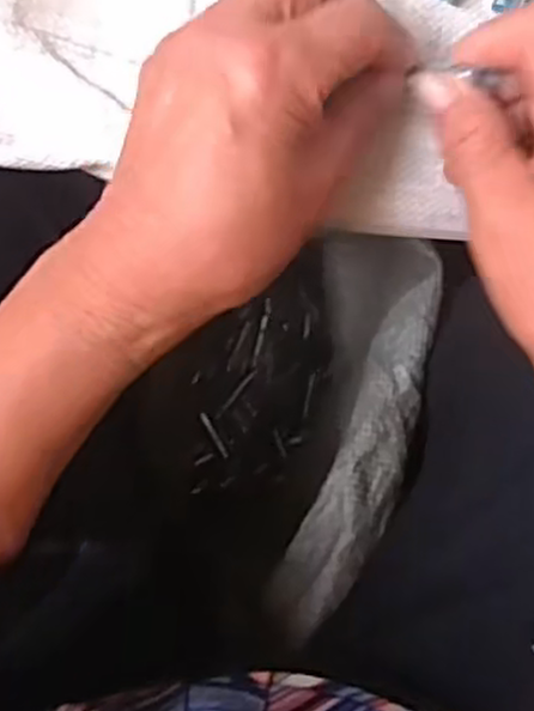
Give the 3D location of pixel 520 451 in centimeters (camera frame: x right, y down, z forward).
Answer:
(11.0, 4.2, 38.0)

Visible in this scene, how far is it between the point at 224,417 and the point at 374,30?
0.43 m

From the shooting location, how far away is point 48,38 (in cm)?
32.1

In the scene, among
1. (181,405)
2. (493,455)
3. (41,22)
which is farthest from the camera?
(181,405)

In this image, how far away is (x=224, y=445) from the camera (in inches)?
26.54

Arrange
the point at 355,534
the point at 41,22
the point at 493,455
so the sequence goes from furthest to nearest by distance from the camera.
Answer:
the point at 355,534 → the point at 493,455 → the point at 41,22

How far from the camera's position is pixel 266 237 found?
266 mm

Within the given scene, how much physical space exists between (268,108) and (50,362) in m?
0.10

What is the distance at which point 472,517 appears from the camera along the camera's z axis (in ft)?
1.30

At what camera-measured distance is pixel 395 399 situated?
49.6 cm

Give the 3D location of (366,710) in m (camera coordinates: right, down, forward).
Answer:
(0.041, 0.139, 0.366)

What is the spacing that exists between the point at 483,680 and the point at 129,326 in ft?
0.73

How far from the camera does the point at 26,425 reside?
10.63 inches

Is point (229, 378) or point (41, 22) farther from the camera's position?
point (229, 378)

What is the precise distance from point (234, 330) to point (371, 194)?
0.35m

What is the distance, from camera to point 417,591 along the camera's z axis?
0.42 meters

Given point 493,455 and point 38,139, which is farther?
point 493,455

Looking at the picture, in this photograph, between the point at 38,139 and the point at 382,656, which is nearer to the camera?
the point at 38,139

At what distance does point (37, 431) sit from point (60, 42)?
0.475ft

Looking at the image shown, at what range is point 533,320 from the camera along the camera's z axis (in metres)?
0.27

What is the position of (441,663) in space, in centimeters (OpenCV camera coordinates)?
(7.7, 13.3, 39.7)

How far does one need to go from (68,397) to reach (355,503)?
0.798 feet

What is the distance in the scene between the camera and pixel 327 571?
478 millimetres
